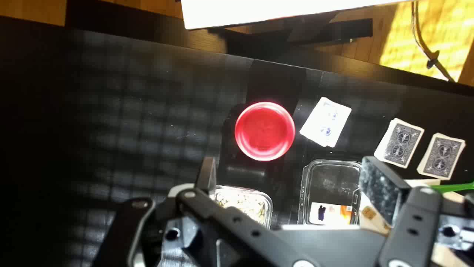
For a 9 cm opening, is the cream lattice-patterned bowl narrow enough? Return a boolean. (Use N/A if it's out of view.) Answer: N/A
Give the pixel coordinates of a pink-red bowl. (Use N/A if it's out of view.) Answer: (264, 131)
